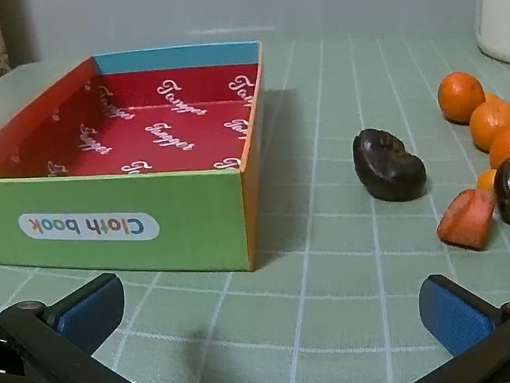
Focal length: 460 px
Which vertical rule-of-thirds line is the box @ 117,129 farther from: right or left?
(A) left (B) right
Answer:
B
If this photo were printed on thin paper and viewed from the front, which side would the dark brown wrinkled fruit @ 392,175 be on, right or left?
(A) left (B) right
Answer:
B
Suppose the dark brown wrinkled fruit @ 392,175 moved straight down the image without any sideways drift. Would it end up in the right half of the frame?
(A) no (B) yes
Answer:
B
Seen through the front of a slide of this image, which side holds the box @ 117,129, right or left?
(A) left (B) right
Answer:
A
